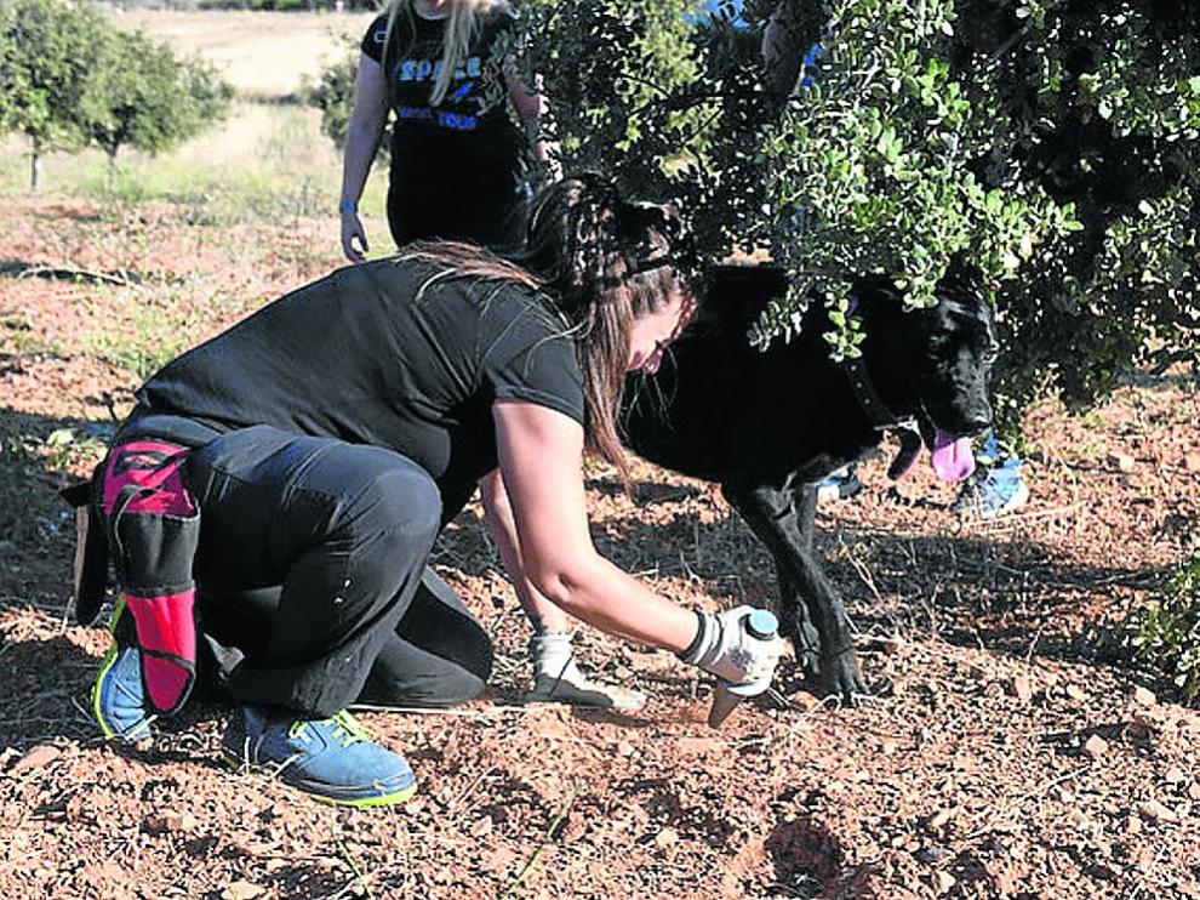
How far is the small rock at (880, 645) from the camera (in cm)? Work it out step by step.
Edge pixels: (860, 644), (900, 647)
True size across the view ≈ 10.3 cm
Apparent size = √((900 − 860)² + (647 − 644)²) = 40 px
Focal length ≈ 1540 px
Depth = focal length × true size / apparent size = 1540 × 10.3 / 40 = 396.6 cm
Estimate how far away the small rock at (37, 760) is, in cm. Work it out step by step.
Edge pixels: (11, 776), (55, 745)
True size across the view ≈ 10.7 cm
Apparent size = √((55 − 11)² + (776 − 745)²) = 54 px
Depth = focal length × true size / apparent size = 1540 × 10.7 / 54 = 305.1 cm
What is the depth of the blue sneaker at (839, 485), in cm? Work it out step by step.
Edge pixels: (817, 494), (861, 483)
True size across the view ≈ 15.4 cm
Apparent size = √((861 − 817)² + (494 − 483)²) = 45 px
Depth = focal length × true size / apparent size = 1540 × 15.4 / 45 = 527.0 cm
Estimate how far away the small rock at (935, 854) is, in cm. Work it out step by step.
Edge pixels: (916, 853), (953, 857)
True size across the view ≈ 6.7 cm
Apparent size = √((953 − 916)² + (857 − 853)²) = 37 px
Depth = focal length × true size / apparent size = 1540 × 6.7 / 37 = 278.9 cm
